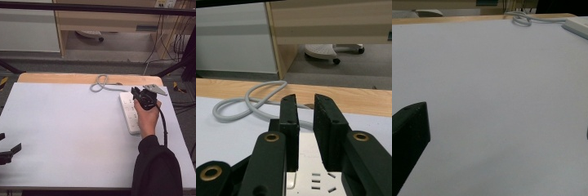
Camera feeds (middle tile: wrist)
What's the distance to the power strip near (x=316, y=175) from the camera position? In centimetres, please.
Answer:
roughly 16.7 centimetres
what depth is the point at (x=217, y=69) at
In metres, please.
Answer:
roughly 1.633 metres
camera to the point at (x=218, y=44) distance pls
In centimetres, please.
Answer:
roughly 146.8 centimetres
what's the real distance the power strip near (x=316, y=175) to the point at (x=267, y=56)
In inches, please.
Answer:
roughly 53.0 inches
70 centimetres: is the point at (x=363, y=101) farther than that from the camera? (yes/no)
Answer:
no
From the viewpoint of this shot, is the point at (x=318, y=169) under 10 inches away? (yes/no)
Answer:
yes
